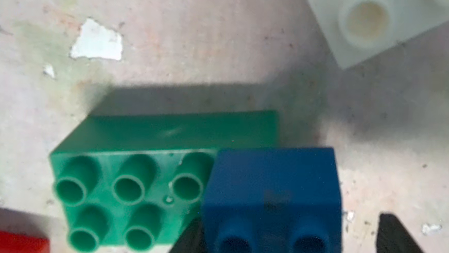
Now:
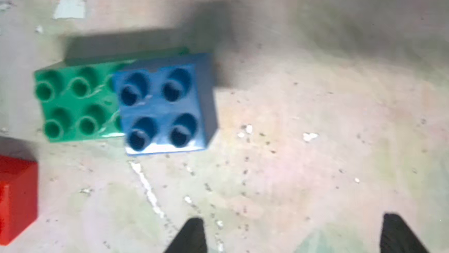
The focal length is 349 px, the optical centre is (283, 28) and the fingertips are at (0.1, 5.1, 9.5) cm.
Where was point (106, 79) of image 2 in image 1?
[168, 177]
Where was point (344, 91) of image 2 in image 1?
out of view
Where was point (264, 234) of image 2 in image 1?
out of view
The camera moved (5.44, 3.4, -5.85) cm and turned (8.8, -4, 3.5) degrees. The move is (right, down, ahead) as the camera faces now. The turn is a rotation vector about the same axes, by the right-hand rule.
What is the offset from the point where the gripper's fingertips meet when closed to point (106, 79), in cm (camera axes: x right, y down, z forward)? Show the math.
In image 1: (168, 177)
Lens distortion: small
Without the rotation = (168, 177) rotated by (-8.8, 4, -3.5) degrees = (198, 248)
Shift in y = 248 - 79 = 169 px
Pixels from centre = 248 - 28 = 220 px
Depth = (focal length · move down - pixels from centre · move ahead) / shift = (349 · 3.4 - 220 · (-5.85)) / 169 = (1186.6 - (-1287)) / 169 = 2473.6 / 169 = 14.6 cm
Right of the camera ≈ -7.4 cm
Down from the camera ≈ 2.0 cm
Offset = (right, down, depth) - fingertips = (-7.4, 2.0, 14.6) - (0.1, 5.1, 9.5) = (-7.5, -3.1, 5.1) cm
Between the fingers? no
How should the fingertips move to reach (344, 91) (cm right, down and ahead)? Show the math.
In image 1: out of view, so can't triangulate
Depth ≈ 16.7 cm
Right of the camera ≈ 2.9 cm
Down from the camera ≈ 2.8 cm
Offset = (right, down, depth) - fingertips = (2.9, 2.8, 16.7) - (0.1, 5.1, 9.5) = (2.8, -2.3, 7.2) cm
Between the fingers? no
